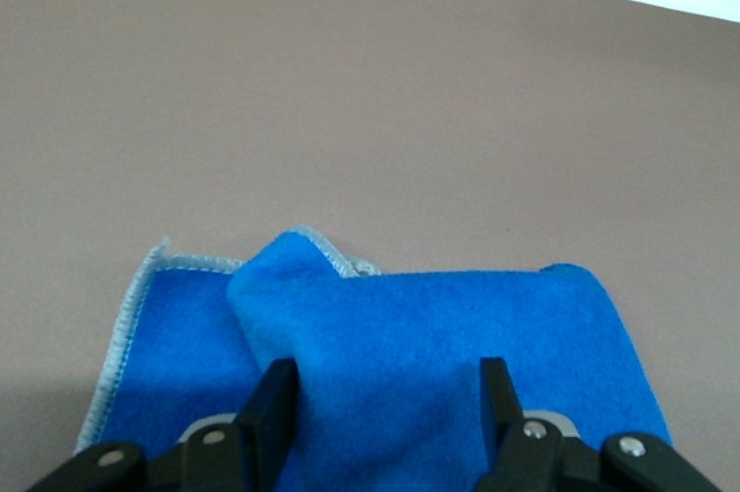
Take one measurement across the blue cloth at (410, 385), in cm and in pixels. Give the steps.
Real size ≈ 19.6 cm
Endpoints: (112, 345), (662, 419)
Size in the image = √((662 − 112)² + (419 − 345)²) = 555 px
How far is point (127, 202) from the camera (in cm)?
20.1
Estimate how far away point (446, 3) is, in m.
0.28
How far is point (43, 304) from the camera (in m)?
0.18
